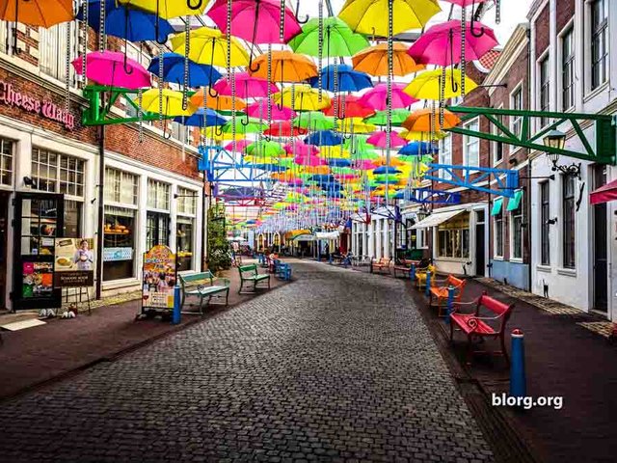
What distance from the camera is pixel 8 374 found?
19.0ft

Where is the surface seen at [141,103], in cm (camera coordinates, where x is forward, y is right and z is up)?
(975, -352, 269)

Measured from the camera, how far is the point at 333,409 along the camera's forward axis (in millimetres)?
4734

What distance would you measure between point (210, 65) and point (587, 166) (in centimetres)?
864

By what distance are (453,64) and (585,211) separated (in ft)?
18.5

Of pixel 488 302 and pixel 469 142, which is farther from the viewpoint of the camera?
pixel 469 142

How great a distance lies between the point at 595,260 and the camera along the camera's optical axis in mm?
10594

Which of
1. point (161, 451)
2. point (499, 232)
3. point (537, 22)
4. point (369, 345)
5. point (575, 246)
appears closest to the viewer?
point (161, 451)

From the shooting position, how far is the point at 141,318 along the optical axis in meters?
9.86

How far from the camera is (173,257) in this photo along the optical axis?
10047 mm

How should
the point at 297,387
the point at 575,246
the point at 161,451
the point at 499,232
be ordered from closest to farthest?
the point at 161,451 < the point at 297,387 < the point at 575,246 < the point at 499,232

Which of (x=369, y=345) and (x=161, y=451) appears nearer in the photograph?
(x=161, y=451)

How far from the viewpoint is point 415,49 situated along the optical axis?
7117mm

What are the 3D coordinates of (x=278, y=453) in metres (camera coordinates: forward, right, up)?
(3.74, -0.25, -1.80)

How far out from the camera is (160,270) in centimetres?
998

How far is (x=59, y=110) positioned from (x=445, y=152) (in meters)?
21.4

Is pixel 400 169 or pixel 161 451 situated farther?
pixel 400 169

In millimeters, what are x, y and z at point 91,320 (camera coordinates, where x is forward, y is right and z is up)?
(9633, -4526, -1857)

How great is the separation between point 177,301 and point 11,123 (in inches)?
197

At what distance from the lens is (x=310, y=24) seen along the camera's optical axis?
7.29 meters

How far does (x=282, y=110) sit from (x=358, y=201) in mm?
23383

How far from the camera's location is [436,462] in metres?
3.63

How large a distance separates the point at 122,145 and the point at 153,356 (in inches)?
345
